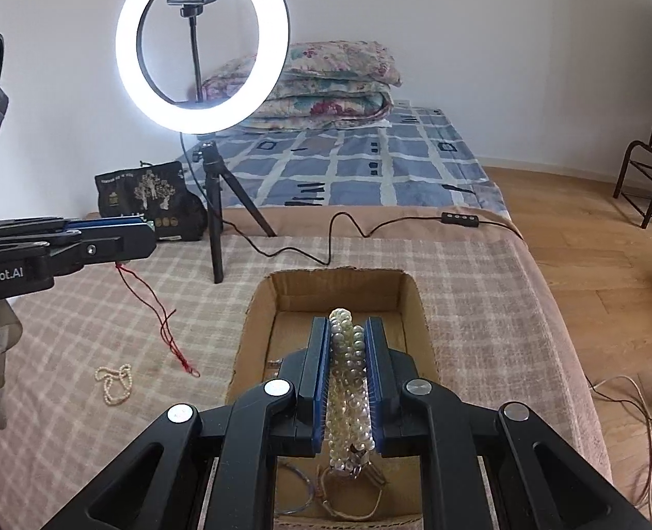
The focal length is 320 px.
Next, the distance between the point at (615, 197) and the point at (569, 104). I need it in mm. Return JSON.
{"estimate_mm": 578}
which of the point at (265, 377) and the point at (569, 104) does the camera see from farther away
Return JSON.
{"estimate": "point at (569, 104)"}
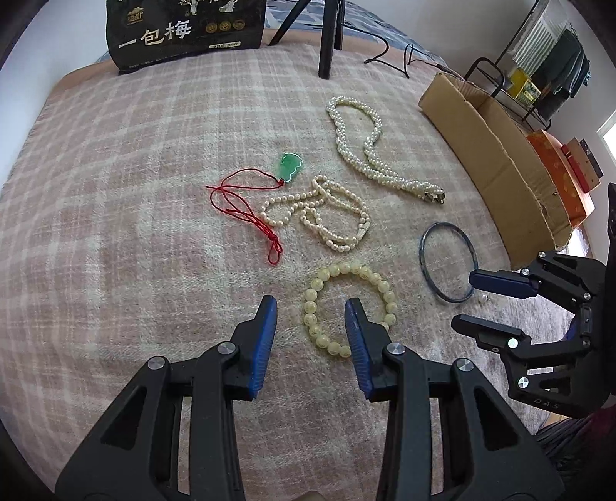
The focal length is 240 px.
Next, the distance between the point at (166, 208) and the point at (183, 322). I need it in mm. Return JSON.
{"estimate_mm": 77}
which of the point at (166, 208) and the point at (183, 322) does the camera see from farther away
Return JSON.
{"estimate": "point at (166, 208)"}
